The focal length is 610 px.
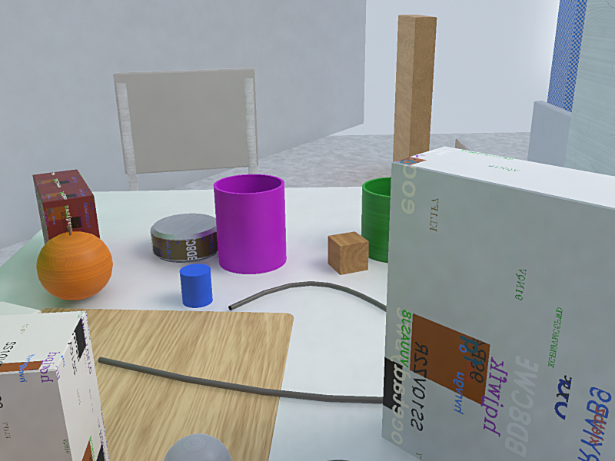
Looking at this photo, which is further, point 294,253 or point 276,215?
point 294,253

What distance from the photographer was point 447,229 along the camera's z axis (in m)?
0.342

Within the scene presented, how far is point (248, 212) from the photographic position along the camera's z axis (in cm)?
66.0

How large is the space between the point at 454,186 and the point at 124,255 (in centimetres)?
51.3

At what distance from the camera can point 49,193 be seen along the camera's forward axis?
2.181ft

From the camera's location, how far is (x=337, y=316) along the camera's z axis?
1.946 feet

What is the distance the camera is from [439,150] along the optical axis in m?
0.383

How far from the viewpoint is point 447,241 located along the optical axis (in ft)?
1.128

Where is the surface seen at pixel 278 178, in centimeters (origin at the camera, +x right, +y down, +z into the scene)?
(-3.3, -6.0, 70.7)

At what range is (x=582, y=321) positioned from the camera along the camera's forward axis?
299 mm

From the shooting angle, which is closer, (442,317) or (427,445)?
(442,317)

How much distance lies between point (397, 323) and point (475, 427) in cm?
7.7

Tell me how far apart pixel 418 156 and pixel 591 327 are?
0.137 m

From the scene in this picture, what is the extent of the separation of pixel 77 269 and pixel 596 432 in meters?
0.475

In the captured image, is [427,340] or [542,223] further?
[427,340]

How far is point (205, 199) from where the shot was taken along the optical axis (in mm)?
948

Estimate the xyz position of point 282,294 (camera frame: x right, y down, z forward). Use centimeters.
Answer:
(-2.6, 6.7, 63.8)
